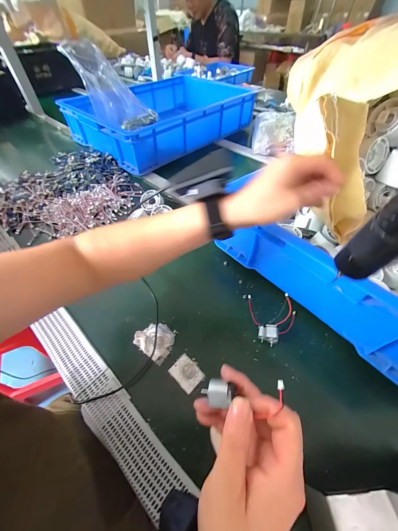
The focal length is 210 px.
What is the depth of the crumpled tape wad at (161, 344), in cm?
36.0
